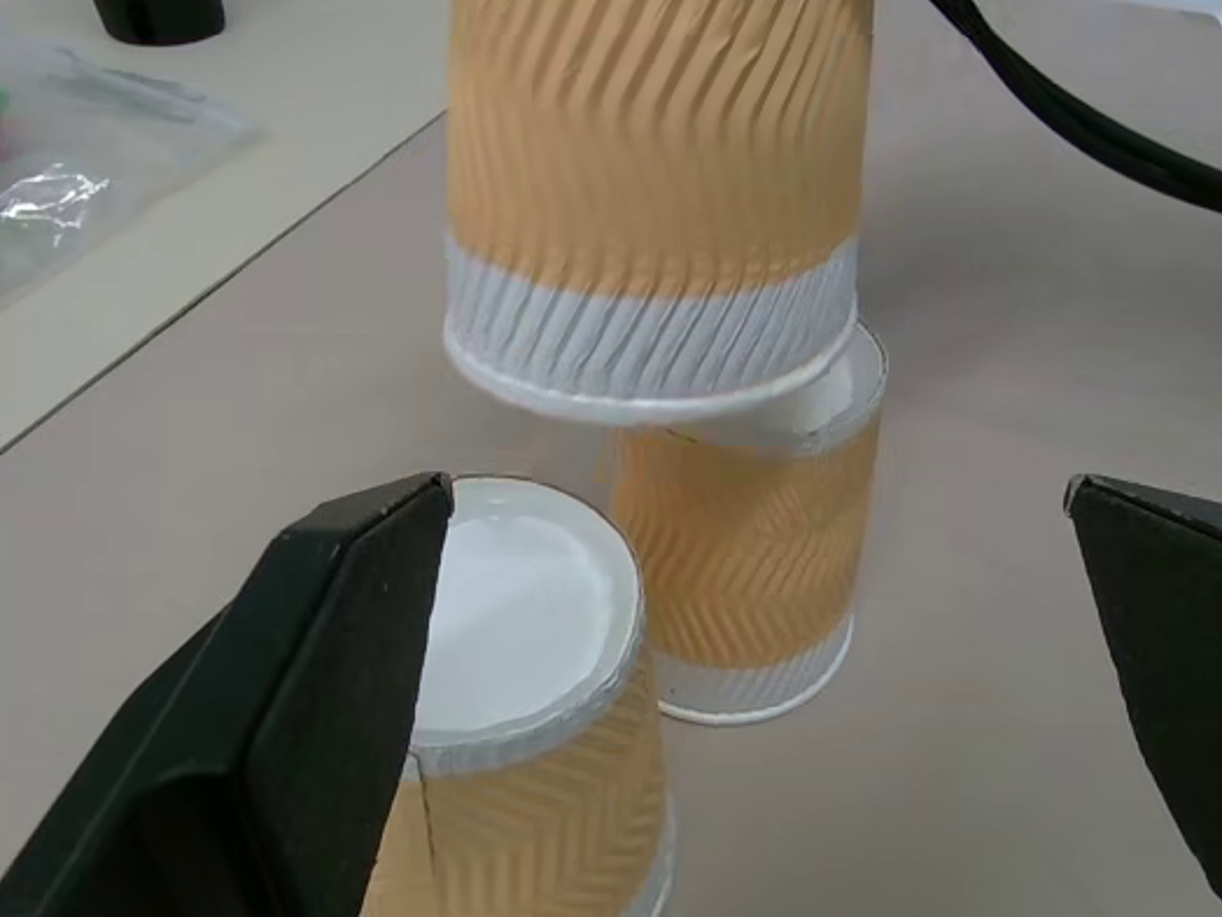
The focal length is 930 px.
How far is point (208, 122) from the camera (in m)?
0.410
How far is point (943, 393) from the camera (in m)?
0.308
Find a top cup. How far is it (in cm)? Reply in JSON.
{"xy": [658, 117], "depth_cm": 12.0}
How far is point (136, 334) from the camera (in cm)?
30.7
